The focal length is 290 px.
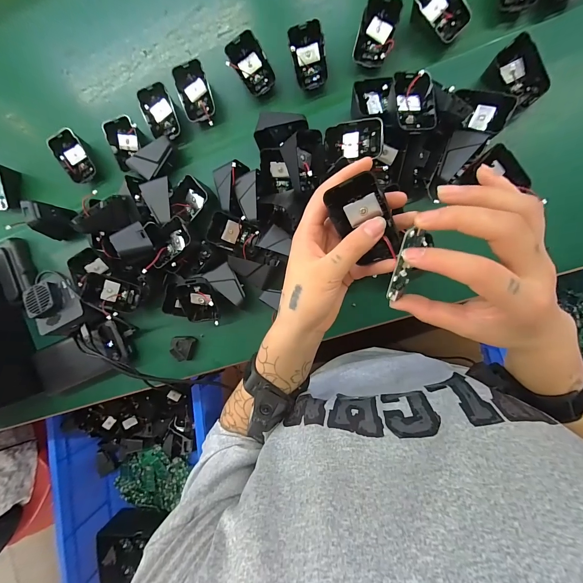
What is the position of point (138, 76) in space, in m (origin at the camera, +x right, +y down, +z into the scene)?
(-0.234, -0.329, 0.445)

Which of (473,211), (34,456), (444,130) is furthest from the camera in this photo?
(34,456)

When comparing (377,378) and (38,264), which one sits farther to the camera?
(38,264)

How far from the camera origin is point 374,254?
249 mm

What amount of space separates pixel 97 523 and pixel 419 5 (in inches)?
48.28

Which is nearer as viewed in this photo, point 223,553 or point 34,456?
point 223,553

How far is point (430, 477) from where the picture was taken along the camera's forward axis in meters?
0.182

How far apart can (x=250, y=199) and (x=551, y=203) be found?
0.412 meters

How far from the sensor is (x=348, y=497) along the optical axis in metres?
0.184

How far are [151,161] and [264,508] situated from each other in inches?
16.46

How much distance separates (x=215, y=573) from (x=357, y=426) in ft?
0.432

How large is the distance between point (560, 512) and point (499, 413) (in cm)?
6.8

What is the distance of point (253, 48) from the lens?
388 mm

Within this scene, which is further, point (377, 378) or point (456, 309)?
point (377, 378)

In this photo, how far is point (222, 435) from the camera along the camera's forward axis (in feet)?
1.116

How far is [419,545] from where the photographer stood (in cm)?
14.9

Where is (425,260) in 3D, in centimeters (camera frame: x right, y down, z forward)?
(8.5, -1.9, 18.6)

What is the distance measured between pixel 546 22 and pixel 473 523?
0.558 meters

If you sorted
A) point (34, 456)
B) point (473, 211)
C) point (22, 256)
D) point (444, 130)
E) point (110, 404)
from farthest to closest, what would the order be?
point (34, 456) > point (110, 404) > point (22, 256) > point (444, 130) > point (473, 211)

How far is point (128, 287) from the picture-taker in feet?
1.367

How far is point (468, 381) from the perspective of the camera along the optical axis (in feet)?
0.847

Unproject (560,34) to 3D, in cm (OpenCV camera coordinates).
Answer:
(33.8, -32.3, 36.7)

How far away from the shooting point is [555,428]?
0.210 metres
